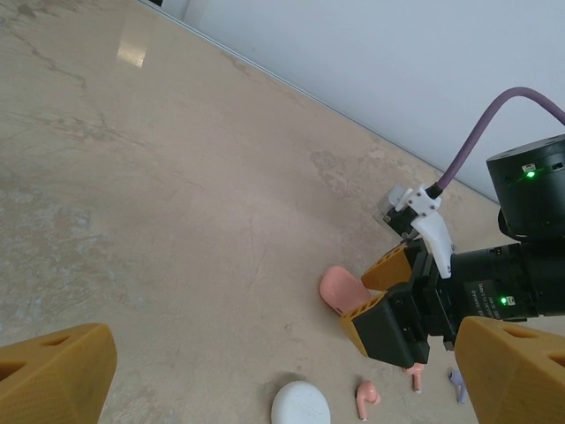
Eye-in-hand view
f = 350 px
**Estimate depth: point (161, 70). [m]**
That's 0.417 metres.

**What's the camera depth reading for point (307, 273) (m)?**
Estimated at 0.367 metres.

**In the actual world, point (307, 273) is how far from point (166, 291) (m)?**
It's about 0.151 metres.

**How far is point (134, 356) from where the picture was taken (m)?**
I'd estimate 0.239 metres.

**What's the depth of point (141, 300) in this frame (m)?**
Close to 0.262 metres.

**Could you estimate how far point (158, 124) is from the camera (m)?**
About 0.366 metres from the camera.

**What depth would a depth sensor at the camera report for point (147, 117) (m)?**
0.364 metres, roughly.

